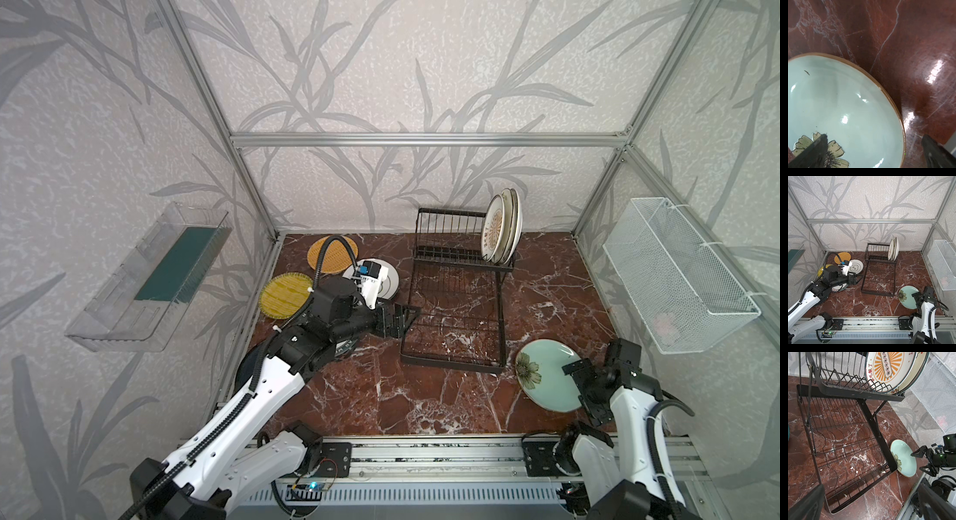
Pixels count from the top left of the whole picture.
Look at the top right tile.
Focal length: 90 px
- Is the pale teal flower plate seen at <836, 109> located on the left relative to the gripper in this image? Answer yes or no.
- yes
- What is the depth gap between the gripper fingertips and the pale teal flower plate seen at <836, 109>, along the approach direction only?
- 1.7 inches
